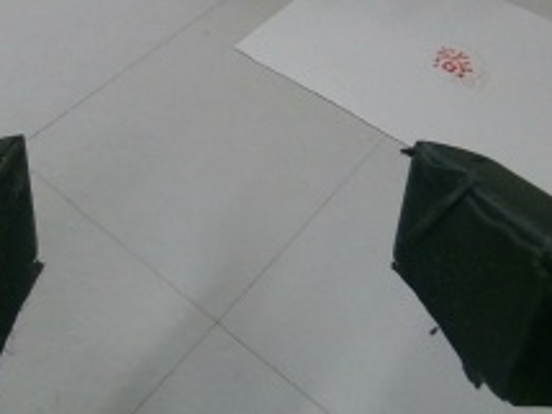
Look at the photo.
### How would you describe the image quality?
Dim, soft and a bit grainy

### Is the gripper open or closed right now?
Open

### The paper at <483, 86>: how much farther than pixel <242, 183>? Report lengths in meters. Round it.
0.05

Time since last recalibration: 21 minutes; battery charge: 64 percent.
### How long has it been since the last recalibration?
21 minutes

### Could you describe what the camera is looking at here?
The view looks down at a pale tiled surface with thin dark lines where the tiles meet. A white sheet with a small red mark lies toward the upper right. Dark, angular gripper fingers come in from the left and right edges.

